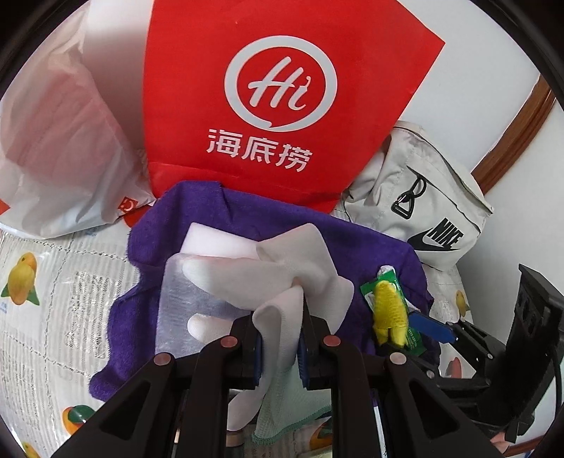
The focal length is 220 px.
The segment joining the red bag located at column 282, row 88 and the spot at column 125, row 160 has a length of 17.1 centimeters.
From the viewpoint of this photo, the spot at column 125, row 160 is 17.3 centimeters away.
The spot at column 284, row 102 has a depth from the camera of 14.3 centimeters.
